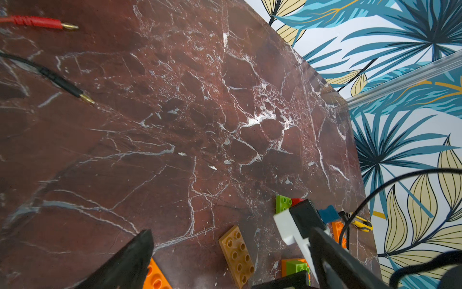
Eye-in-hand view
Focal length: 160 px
end effector tip to the orange oblong brick located at column 233, row 246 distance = 14.7 centimetres
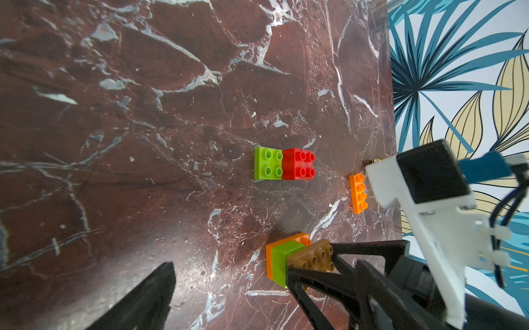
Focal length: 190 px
end effector tip to the orange oblong brick located at column 357, row 179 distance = 28.7 centimetres
